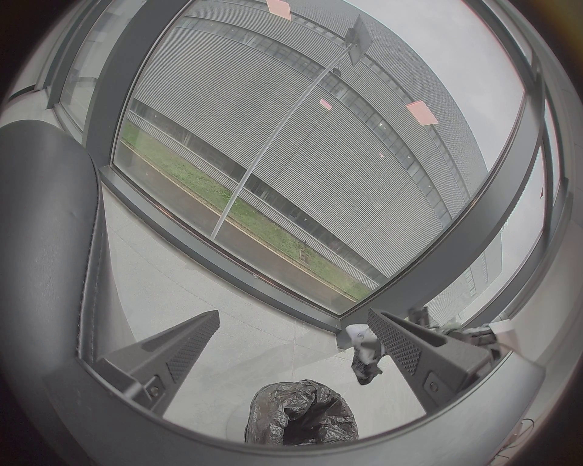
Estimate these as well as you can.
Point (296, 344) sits 55.3 centimeters from the camera.
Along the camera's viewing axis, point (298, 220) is 54.3 centimeters out.
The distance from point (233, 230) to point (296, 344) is 52.0 centimeters.
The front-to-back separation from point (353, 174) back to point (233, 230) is 11.6 centimeters.
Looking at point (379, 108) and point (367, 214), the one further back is point (367, 214).
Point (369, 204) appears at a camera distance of 49.9 centimeters.
